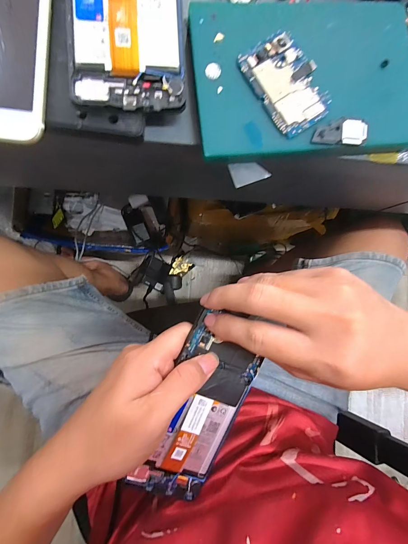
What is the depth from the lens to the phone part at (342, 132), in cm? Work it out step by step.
Edges: (314, 131), (367, 133)
True span across the line of sight ≈ 3.8 cm
Apparent span = √((367 − 314)² + (133 − 131)²) = 53 px
Focal length ≈ 270 px
Depth = focal length × true span / apparent span = 270 × 3.8 / 53 = 19.4 cm
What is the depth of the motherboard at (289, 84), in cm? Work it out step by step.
Edges: (259, 42), (312, 125)
True span across the line of sight ≈ 6.9 cm
Apparent span = √((312 − 259)² + (125 − 42)²) = 98 px
Depth = focal length × true span / apparent span = 270 × 6.9 / 98 = 19.0 cm
